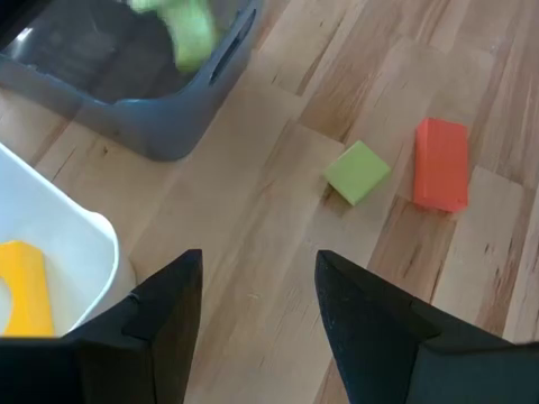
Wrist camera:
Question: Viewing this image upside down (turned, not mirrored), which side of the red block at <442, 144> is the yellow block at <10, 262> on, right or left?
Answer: right

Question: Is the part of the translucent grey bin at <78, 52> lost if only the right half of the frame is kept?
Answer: yes

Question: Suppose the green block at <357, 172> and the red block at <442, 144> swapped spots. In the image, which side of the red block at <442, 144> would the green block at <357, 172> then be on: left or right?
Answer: right

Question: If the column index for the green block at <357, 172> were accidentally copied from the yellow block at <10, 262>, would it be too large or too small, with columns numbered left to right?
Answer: too small

